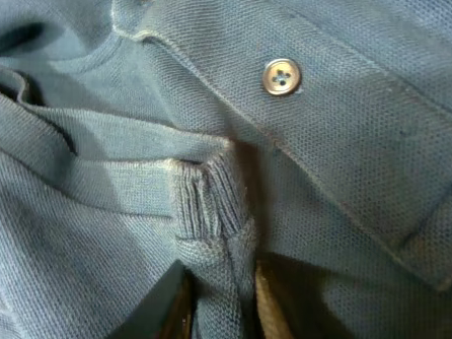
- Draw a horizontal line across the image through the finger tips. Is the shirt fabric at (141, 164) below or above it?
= above
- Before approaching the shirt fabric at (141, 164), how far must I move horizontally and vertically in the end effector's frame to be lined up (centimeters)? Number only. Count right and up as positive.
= (-2.8, 2.0)
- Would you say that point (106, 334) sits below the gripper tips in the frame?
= yes
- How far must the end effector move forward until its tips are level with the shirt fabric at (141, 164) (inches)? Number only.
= 1.2
